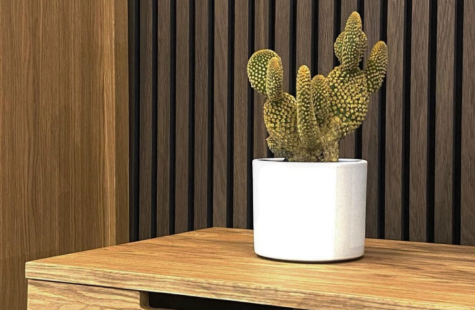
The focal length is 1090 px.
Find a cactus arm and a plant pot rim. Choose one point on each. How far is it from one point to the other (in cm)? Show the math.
Cactus arm: pixel (306, 109), depth ≈ 130.0 cm
Plant pot rim: pixel (313, 163), depth ≈ 131.7 cm
Offset across the image ≈ 6.5 cm
Depth offset = 131.7 - 130.0 = 1.7 cm
Straight-line distance = sqrt(offset across the image^2 + depth offset^2) = sqrt(6.5^2 + 1.7^2) = 6.7 cm
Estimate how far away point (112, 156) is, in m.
1.78
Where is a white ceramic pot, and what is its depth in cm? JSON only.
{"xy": [309, 210], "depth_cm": 131.4}
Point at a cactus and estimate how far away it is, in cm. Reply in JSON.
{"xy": [318, 98], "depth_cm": 133.4}
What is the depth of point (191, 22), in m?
1.74
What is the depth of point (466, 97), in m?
1.52
